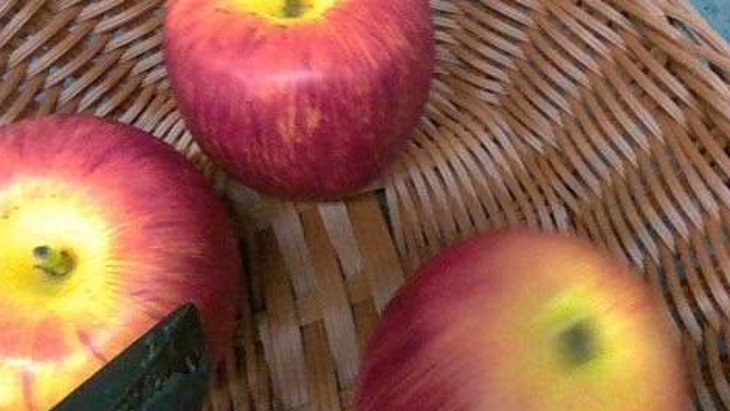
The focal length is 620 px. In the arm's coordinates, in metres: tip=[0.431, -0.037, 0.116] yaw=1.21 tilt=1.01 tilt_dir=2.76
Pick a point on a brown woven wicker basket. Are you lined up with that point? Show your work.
Brown woven wicker basket: at (594, 112)
Spot straight below the gripper: (449, 327)
Offset right in the image ≈ 0.054 m
Offset up in the image ≈ 0.081 m
Image right, in the arm's axes = (cos(yaw), sin(yaw)) = (cos(1.21), sin(1.21)) = (0.353, 0.936)
Image up, in the arm's axes = (-sin(yaw), cos(yaw)) = (-0.936, 0.353)
Move = offset right * image right + offset up * image up = 0.054 * (0.353, 0.936) + 0.081 * (-0.936, 0.353) = (-0.057, 0.079) m
Target = tip + move = (0.431, -0.037) + (-0.057, 0.079) = (0.374, 0.042) m
Distance to move = sqrt((-0.057)^2 + 0.079^2) = 0.097 m
Lined up (within 0.02 m)? 0.097 >= 0.02, so no
